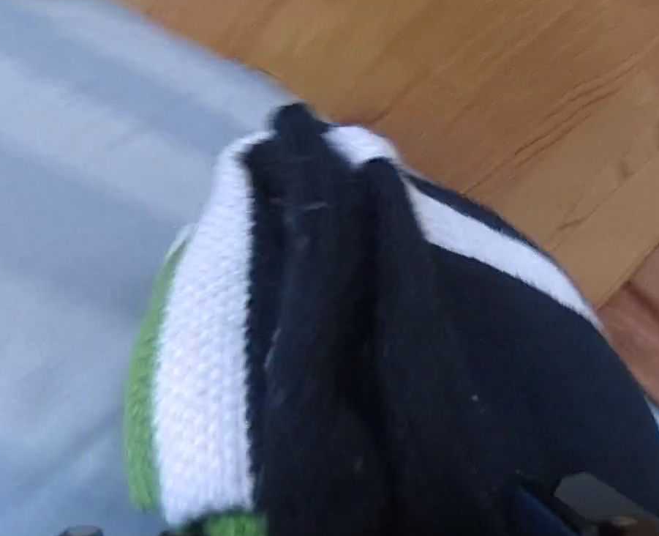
- What is the distance between the camera and the spot at (620, 251) in inches? Roughly is fine. Digits only.
= 21
- How far off is the spot at (45, 188) from whoever took this picture in inches? Roughly is fine. Digits only.
= 8
- Between the spot at (105, 270) and the spot at (173, 425), which is nearer the lens?
= spot at (173, 425)
- Is the spot at (326, 490) more remote from the camera than the spot at (243, 211)? (Y/N)
= N
- Need depth of the spot at (548, 38) from the camera. (Unit: inches) Roughly is fine. Digits only.
= 16
- Tell me the distance between the spot at (105, 270) and the spot at (173, 425). (Unit: inches) Roughly is fine. Digits only.
= 4
- Using depth, how far is the spot at (243, 211) from the spot at (548, 38) in inches? Roughly is fine. Digits only.
= 15
